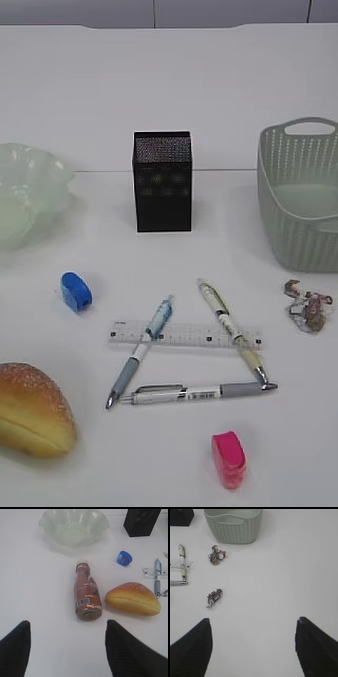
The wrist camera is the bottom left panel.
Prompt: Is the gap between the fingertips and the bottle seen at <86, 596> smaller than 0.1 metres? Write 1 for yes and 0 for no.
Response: 0

